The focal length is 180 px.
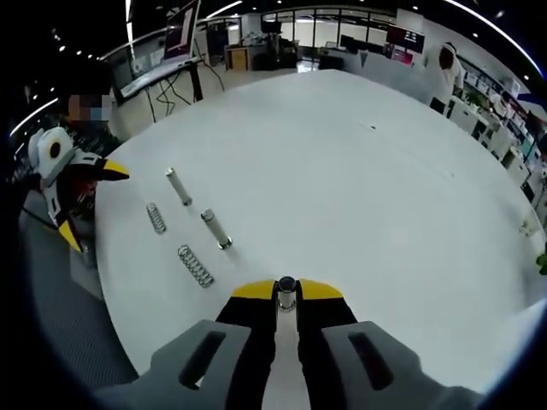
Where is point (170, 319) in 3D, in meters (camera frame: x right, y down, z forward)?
(-0.115, 0.122, 0.133)

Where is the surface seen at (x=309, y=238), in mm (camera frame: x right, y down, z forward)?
(32, 39, 193)

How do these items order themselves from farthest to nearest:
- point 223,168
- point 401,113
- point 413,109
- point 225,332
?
1. point 413,109
2. point 401,113
3. point 223,168
4. point 225,332

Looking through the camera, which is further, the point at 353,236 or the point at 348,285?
the point at 353,236

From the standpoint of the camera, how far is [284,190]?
238 mm

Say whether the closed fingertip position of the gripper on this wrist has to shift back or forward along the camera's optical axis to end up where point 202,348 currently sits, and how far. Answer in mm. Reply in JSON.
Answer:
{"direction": "back", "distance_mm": 83}

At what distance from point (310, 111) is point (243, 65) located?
183.53 inches

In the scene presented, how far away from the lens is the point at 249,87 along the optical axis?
547mm

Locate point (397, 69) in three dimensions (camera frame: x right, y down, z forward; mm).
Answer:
(680, -771, 661)

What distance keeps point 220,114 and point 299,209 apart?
0.351m

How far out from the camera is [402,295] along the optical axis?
0.463 feet

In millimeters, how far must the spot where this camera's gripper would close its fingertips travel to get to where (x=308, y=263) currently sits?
55

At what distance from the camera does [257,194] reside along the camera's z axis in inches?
9.24

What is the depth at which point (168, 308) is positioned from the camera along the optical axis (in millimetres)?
140

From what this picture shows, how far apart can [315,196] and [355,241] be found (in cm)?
7.7

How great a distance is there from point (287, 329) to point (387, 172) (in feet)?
0.874

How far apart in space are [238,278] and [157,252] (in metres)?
0.112

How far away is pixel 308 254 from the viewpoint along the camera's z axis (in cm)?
18.2

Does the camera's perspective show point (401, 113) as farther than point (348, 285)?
Yes

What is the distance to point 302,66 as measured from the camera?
3579 mm

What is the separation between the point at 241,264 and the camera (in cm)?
17.6

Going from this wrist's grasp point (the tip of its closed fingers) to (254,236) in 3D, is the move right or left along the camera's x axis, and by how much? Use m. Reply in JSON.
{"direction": "left", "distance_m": 0.033}

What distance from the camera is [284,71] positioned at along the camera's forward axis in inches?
140.27

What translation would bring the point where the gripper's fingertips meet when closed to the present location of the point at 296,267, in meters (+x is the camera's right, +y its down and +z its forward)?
(0.012, 0.004, 0.047)

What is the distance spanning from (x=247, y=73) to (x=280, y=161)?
14.641 ft

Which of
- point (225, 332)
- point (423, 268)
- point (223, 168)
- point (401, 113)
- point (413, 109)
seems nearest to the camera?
point (225, 332)
